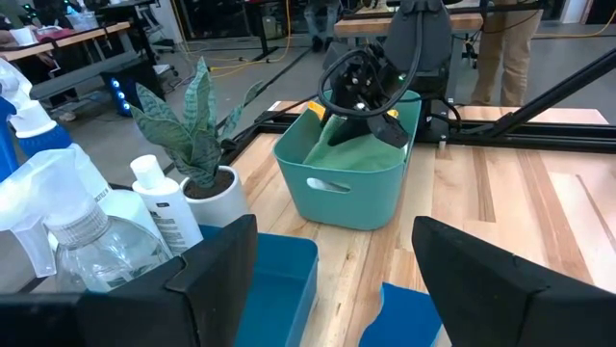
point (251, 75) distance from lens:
3.931 m
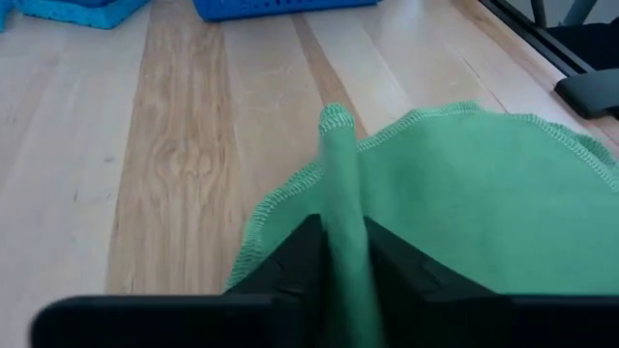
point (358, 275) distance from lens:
0.081 m
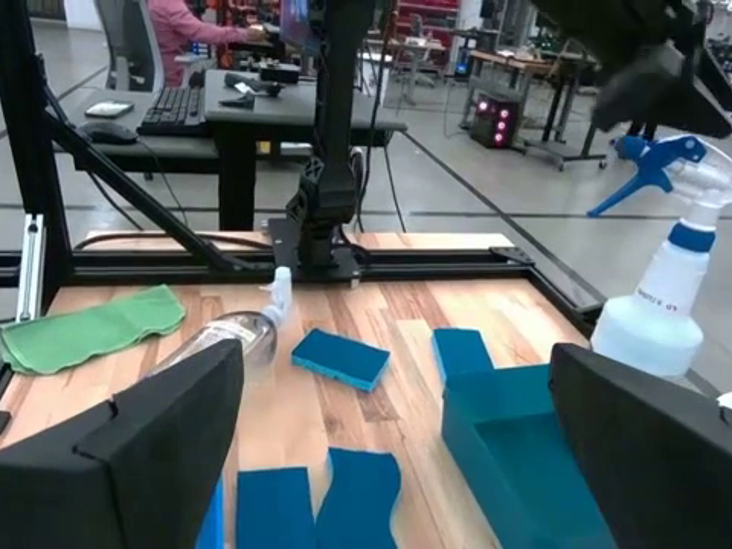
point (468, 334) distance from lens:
0.678 m
